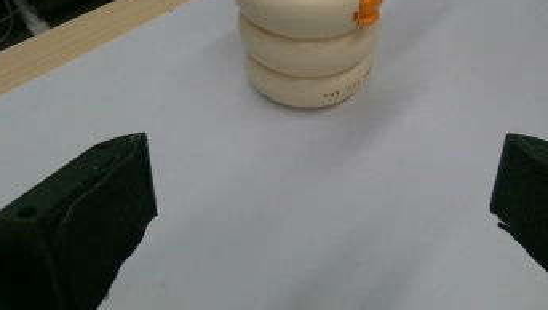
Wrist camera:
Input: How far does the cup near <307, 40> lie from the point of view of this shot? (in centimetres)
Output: 21.3 centimetres
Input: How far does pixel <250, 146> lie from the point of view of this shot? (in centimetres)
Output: 25.0 centimetres
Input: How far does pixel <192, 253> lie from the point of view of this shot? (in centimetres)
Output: 20.7 centimetres
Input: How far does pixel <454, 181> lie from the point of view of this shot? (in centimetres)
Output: 22.3 centimetres
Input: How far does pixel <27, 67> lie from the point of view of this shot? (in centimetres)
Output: 35.2 centimetres
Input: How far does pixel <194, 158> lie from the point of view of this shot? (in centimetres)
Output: 24.6 centimetres
